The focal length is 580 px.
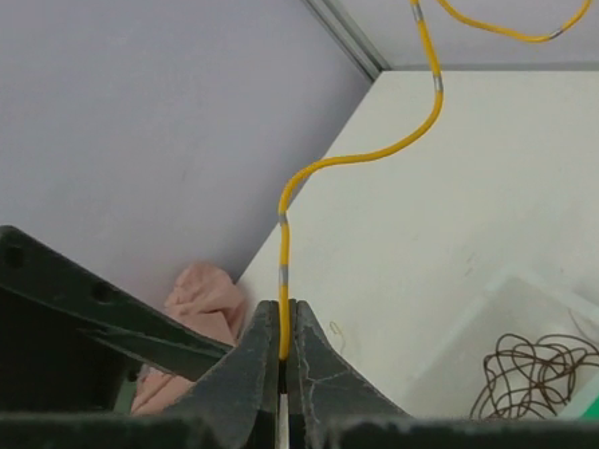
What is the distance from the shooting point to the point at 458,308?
555 mm

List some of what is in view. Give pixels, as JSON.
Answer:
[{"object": "yellow-orange wire", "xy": [353, 160]}, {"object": "clear bin", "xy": [515, 296]}]

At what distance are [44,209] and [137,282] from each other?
0.156m

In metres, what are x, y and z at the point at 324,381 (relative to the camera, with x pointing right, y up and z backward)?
(0.004, -0.025, -0.090)

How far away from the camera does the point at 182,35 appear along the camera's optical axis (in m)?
0.751

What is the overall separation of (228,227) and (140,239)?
132mm

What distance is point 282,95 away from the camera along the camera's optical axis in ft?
2.790

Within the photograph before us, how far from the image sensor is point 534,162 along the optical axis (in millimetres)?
598

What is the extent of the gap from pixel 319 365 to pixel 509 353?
1.389 ft

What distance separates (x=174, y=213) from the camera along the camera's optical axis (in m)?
0.796

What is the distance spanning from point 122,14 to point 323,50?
30.0 cm

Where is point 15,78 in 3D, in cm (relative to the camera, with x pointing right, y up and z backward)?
(-32.3, 16.6, -65.6)

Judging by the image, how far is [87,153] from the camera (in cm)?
71.7

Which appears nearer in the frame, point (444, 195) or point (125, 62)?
point (444, 195)

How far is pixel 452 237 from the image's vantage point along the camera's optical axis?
0.611 m

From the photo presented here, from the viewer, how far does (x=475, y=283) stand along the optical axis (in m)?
0.560

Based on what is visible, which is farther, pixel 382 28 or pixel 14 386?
pixel 382 28

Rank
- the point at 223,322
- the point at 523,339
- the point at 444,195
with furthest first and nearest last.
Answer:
1. the point at 223,322
2. the point at 444,195
3. the point at 523,339
